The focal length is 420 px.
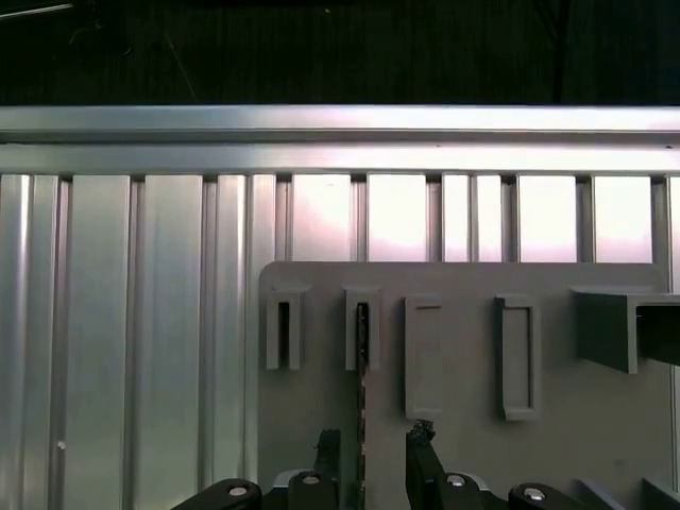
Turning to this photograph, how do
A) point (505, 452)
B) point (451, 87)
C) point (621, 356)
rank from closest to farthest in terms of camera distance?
1. point (621, 356)
2. point (505, 452)
3. point (451, 87)

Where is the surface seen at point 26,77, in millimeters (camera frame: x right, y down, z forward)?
(-767, -451, 1022)

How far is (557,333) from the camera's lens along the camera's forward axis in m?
0.213

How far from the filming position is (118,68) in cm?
102.6

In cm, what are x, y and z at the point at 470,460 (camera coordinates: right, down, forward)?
(6.7, 10.1, 21.2)

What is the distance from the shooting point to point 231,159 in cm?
22.3

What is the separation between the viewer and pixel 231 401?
22.0cm

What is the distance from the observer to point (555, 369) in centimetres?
21.3

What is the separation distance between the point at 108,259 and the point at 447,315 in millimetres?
180

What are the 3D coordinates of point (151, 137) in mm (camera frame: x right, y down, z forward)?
(-101, -67, 226)

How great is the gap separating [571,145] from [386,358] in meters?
0.150

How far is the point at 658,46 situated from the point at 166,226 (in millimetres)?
1303

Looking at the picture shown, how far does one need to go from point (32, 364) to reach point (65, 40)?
3.682ft

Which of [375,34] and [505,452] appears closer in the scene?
[505,452]

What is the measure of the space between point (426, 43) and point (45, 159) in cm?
100.7

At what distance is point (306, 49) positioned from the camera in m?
1.028

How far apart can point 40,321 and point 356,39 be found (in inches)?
39.83

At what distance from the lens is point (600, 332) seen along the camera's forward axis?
19.4 centimetres

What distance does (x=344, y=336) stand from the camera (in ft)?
0.701

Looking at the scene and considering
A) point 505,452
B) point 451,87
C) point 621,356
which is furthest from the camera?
point 451,87

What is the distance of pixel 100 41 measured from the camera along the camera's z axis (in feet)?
3.366

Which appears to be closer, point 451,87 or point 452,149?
point 452,149
